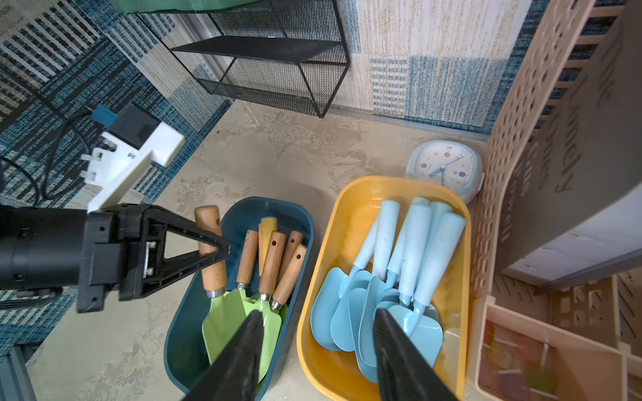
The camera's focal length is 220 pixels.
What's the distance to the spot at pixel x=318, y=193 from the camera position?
Approx. 418 millimeters

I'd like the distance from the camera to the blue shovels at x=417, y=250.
Approx. 268 millimeters

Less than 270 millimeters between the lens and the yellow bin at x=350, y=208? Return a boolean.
False

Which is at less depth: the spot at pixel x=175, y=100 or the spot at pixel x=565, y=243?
The spot at pixel x=565, y=243

